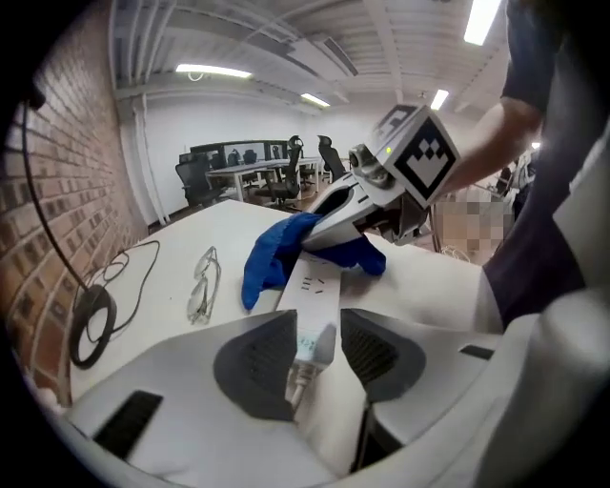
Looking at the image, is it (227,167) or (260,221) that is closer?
(260,221)

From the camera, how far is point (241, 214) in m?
0.39

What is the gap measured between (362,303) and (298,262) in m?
0.09

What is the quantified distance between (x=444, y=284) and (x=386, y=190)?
7.27 inches

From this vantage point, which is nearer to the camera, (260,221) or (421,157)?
(421,157)

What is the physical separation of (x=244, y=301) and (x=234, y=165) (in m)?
4.28

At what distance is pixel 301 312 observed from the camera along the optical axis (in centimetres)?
11.2

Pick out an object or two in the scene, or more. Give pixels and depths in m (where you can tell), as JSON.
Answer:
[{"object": "white power strip", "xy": [314, 292], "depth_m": 0.131}, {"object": "eyeglasses", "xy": [202, 286]}]

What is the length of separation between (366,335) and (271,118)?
4.99m

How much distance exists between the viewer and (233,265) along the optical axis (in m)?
0.22

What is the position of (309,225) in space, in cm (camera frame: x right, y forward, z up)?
(-0.9, 16.8, 1.4)

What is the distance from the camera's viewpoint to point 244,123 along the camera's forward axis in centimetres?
289.4

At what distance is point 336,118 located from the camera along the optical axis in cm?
376.8

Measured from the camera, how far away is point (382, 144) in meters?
0.10

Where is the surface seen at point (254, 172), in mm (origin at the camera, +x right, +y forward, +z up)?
(-890, 1831, 923)

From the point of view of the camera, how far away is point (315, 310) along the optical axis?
0.376 ft

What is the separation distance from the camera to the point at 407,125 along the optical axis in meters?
0.08

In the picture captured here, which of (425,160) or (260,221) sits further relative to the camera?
(260,221)
